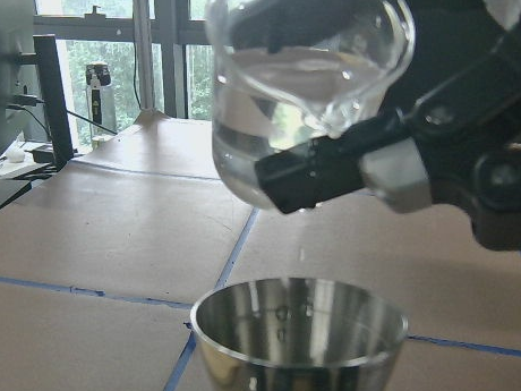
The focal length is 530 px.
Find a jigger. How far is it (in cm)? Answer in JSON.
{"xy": [304, 384], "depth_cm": 17.1}
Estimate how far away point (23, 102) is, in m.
1.086
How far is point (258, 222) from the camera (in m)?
0.826
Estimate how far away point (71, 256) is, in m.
0.717
